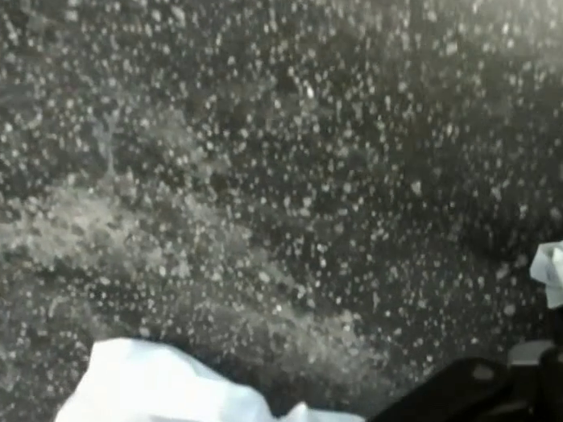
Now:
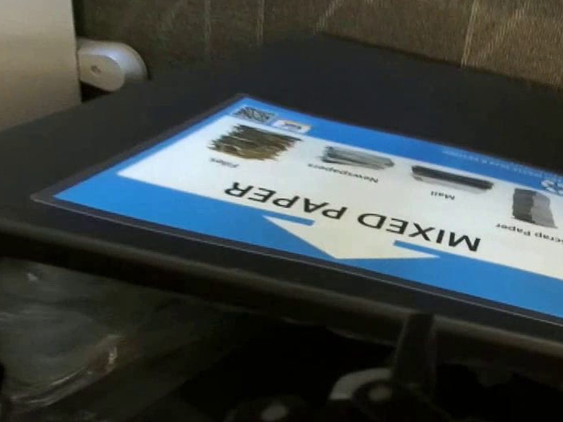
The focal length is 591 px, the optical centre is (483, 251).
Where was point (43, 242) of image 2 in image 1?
out of view
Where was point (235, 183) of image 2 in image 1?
out of view
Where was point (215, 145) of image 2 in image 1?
out of view
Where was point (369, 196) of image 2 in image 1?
out of view
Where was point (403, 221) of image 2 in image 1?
out of view
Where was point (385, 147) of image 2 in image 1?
out of view
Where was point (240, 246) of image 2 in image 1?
out of view
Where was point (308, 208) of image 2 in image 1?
out of view
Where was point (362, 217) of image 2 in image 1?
out of view
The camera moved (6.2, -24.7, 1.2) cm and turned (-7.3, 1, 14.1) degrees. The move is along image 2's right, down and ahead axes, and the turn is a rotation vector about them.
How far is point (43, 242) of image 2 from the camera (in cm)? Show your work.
Same point in image 1: out of view, so can't triangulate
Estimated depth ≈ 26.9 cm
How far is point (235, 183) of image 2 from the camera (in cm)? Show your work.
Same point in image 1: out of view, so can't triangulate
Estimated depth ≈ 34.3 cm
